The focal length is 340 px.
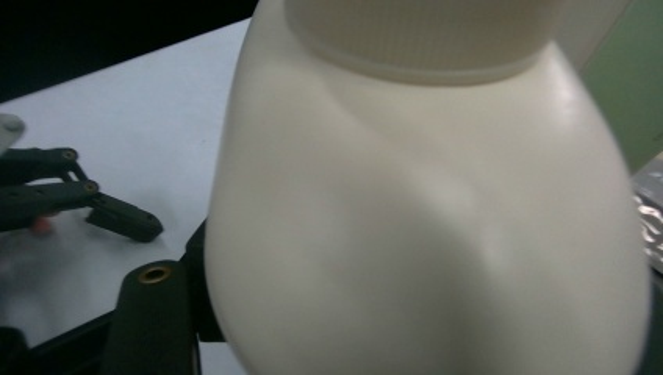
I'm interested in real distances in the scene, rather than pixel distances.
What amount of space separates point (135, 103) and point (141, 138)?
4.9cm

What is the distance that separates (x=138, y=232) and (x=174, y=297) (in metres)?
0.179

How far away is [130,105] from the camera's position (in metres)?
0.310

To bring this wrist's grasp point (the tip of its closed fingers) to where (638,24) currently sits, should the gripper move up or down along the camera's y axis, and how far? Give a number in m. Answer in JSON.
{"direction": "up", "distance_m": 0.060}

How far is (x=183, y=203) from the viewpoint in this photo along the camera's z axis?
0.246 metres

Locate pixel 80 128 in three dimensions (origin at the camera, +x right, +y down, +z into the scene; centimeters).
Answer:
(-21.5, -5.0, 29.0)

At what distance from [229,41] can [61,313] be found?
0.999ft

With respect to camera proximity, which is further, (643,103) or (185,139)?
(185,139)

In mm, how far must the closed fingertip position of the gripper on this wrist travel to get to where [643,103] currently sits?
114

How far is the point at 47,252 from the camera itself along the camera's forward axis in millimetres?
220

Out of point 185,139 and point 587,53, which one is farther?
point 185,139

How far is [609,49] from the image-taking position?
119 millimetres

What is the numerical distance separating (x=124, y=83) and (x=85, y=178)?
0.169 metres

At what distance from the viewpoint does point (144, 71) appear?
34.3cm

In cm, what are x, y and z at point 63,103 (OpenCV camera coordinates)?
(-24.5, -7.6, 30.8)

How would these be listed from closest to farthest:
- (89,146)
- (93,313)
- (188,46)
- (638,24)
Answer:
(638,24) < (93,313) < (89,146) < (188,46)

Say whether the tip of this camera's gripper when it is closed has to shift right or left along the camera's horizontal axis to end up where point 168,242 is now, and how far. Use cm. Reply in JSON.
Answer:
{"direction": "left", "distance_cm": 11.8}

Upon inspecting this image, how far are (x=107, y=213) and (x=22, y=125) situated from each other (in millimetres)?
78

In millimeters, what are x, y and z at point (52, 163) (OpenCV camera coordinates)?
(-156, -13, 188)

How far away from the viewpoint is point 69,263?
216 mm

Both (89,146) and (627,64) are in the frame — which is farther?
(89,146)

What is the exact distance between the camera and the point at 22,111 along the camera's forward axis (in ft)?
0.985

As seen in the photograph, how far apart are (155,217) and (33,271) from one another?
0.083 meters

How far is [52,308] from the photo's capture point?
0.199 meters

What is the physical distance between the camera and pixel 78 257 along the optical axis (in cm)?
21.9

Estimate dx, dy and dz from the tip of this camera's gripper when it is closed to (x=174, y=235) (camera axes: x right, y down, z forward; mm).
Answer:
(-115, 26, 119)

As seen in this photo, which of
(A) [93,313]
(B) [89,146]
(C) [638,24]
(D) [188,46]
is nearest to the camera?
(C) [638,24]
